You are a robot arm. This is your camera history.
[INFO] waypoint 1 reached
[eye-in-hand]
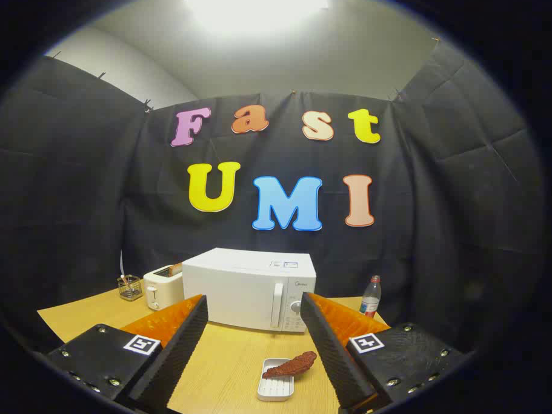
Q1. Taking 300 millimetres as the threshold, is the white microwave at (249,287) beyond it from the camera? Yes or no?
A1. yes

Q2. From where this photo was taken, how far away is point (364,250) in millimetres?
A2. ~920 millimetres

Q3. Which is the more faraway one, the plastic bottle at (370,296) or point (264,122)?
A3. point (264,122)

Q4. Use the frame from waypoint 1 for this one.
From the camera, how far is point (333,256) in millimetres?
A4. ~932 millimetres

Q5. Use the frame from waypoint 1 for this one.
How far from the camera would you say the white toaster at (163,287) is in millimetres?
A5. ~538 millimetres

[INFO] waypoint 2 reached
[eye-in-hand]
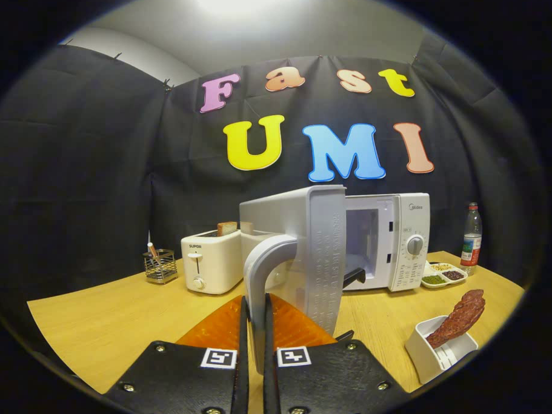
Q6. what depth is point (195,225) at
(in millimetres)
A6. ~943 millimetres

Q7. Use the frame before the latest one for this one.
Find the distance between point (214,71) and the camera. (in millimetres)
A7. ~1941 millimetres

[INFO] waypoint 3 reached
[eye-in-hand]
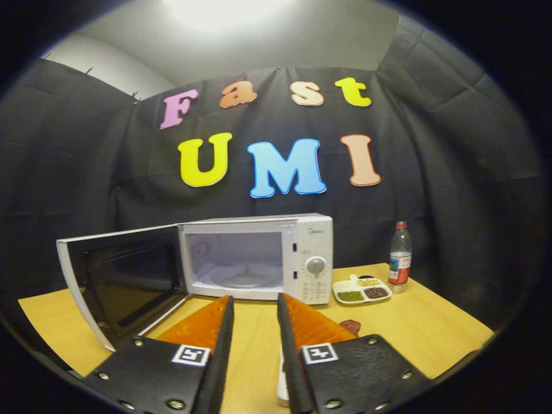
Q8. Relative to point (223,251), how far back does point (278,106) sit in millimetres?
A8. ~285 millimetres

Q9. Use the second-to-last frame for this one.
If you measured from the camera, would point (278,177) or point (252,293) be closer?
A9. point (252,293)

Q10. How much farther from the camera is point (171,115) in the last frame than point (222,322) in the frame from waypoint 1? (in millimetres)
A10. 510 millimetres

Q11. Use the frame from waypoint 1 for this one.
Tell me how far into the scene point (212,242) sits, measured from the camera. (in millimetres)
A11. ~1003 millimetres

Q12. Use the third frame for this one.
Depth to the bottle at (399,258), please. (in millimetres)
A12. ~430 millimetres

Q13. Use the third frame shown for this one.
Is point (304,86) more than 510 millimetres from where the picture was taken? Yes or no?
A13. yes

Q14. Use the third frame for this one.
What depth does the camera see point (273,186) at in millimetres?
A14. ~919 millimetres

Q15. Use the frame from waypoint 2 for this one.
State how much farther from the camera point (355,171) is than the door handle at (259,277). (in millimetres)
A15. ~695 millimetres

